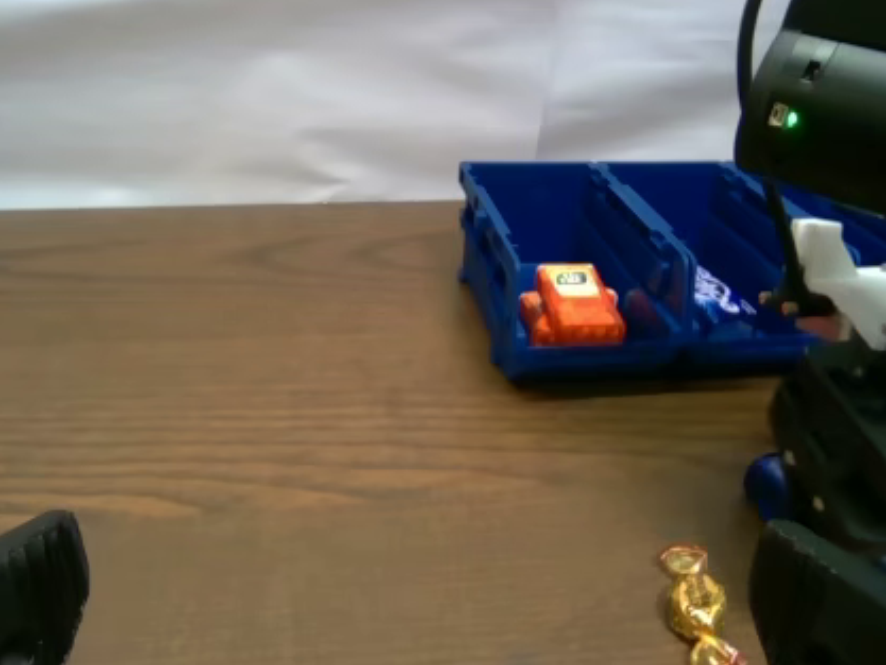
What's the approach-axis offset to the gold candy @ x=695, y=602 from the fingertips? Measure in cm. Digits only.
=> 12.6
I want to point straight at the gold candy @ x=695, y=602. In my camera view, up or down?
=> down
